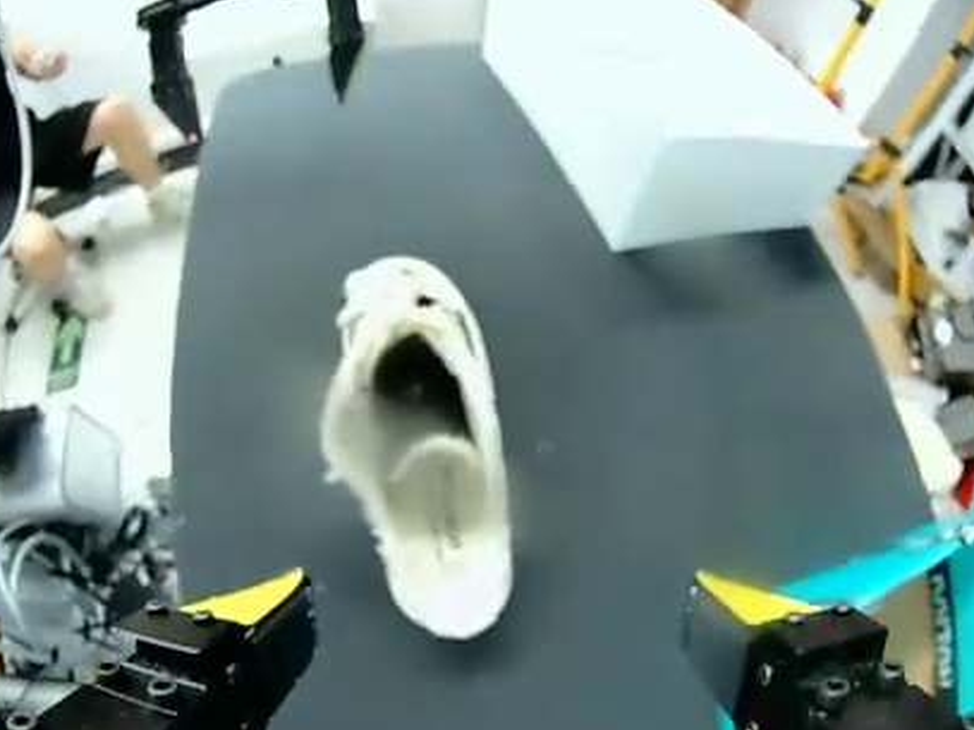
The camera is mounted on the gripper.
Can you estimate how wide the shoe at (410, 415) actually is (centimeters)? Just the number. 9.6
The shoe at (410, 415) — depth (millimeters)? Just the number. 297
